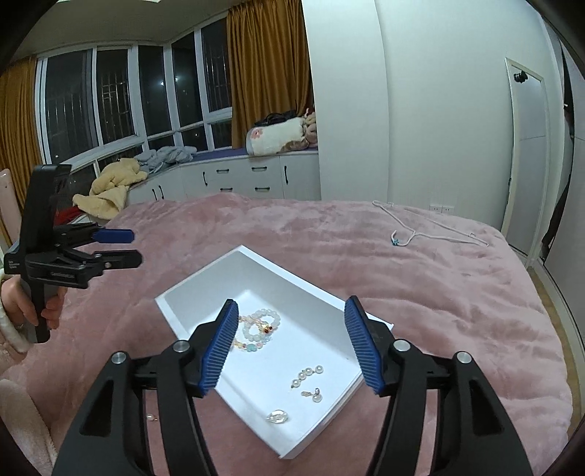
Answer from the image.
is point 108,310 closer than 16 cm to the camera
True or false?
false
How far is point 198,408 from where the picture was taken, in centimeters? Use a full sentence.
The range from the camera to point 198,408 is 23.3 cm.
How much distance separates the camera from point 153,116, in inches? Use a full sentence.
From where the picture was taken, point 153,116 is about 79.6 in away.
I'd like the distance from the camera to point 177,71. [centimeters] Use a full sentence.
Point 177,71 lies at roughly 198.6 cm from the camera.
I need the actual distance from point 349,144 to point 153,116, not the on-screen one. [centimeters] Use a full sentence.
A straight line from point 349,144 to point 153,116 would be 242.8 cm long.
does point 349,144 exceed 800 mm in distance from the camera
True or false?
true
